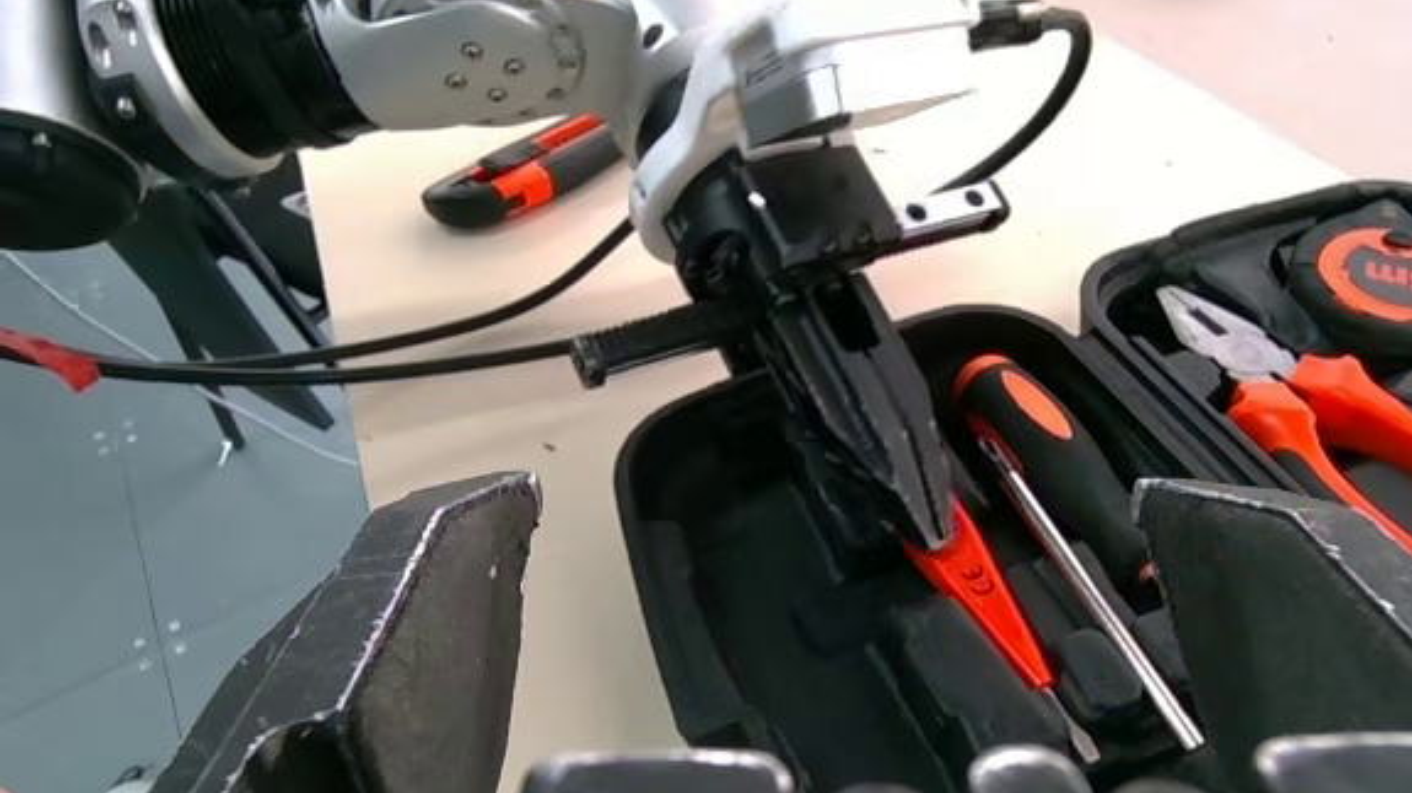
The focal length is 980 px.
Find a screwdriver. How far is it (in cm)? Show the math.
Position in the image: (1008, 406)
Edges: (1035, 492), (1092, 438)
Span in pixels = sqrt((1092 - 1035)^2 + (492 - 438)^2) = 79 px
Real span: about 2.1 cm
Depth = focal length * real span / span in pixels = 980 * 2.1 / 79 = 26.1 cm
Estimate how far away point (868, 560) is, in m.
0.248
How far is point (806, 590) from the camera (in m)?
0.251
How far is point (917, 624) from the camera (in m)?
0.223
